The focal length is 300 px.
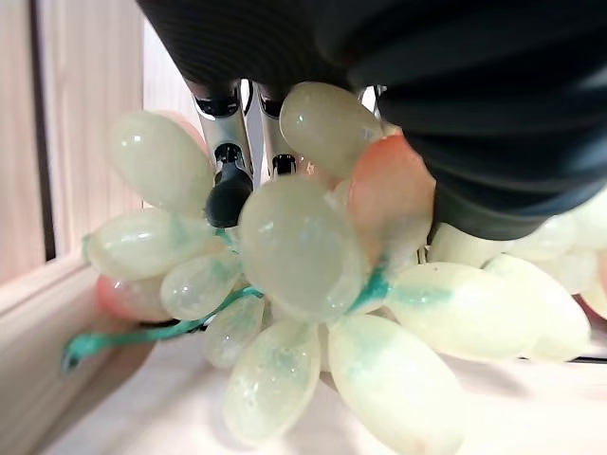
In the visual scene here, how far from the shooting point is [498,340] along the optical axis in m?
0.074

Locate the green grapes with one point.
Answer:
(303, 255)

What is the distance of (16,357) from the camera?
0.077 metres

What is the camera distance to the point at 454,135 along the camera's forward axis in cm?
5.2

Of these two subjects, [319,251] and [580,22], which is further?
[319,251]

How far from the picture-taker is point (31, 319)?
3.32 inches

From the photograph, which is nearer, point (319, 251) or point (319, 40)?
point (319, 40)

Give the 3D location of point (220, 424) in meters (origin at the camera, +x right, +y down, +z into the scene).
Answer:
(-0.026, 0.053, 0.089)

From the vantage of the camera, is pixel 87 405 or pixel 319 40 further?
pixel 87 405

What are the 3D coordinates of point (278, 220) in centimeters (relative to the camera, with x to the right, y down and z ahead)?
(-0.8, -0.7, 7.5)

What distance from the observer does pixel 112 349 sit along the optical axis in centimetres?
10.4

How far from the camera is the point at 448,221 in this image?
74 millimetres

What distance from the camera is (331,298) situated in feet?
0.269

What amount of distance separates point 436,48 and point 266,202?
0.048 m

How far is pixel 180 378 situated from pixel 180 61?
95 mm

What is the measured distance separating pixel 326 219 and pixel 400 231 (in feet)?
0.065

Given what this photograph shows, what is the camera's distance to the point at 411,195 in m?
0.073

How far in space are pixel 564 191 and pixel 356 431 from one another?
85mm
